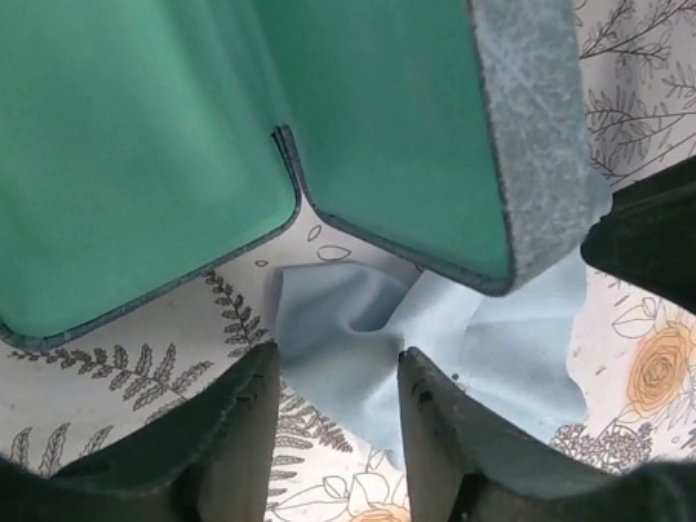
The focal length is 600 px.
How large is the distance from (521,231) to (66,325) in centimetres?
9.6

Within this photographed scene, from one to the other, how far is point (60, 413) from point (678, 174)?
0.599ft

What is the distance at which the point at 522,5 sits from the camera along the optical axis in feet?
0.213

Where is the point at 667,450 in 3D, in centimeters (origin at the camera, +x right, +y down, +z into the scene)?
(14.7, 8.7, 27.1)

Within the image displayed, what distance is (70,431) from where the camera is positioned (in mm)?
138

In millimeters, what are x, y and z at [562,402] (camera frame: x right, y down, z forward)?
(74, 49, 205)

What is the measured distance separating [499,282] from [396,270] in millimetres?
91

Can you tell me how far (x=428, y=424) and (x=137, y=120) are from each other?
3.41 inches

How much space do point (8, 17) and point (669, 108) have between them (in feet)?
0.659

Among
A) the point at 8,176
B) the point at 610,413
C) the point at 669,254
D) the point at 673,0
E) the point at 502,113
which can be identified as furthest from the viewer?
the point at 610,413

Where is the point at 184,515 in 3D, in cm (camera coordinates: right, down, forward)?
(-1.8, 2.8, 6.4)

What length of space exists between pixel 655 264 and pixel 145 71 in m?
0.144

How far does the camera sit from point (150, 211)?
0.442ft

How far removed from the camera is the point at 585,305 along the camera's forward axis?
8.51 inches

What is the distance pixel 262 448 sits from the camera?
0.122 m

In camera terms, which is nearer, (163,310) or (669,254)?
(163,310)

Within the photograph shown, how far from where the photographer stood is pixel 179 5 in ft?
0.407

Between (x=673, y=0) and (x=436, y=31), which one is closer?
(x=436, y=31)

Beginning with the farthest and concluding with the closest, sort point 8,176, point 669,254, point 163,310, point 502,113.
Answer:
point 669,254, point 163,310, point 8,176, point 502,113

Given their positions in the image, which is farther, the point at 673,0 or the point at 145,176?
the point at 673,0

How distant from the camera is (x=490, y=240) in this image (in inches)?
3.10

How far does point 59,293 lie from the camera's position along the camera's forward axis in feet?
0.411

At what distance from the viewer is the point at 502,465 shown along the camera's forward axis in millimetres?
76
